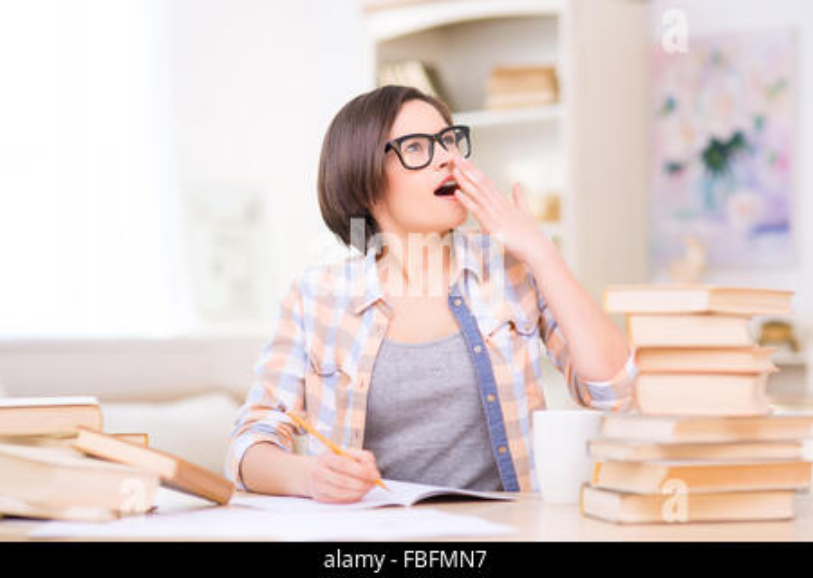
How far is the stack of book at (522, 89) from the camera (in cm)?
524.7
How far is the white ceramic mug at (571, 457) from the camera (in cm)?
194.7
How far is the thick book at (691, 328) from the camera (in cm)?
176.3
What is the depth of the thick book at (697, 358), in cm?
176.2
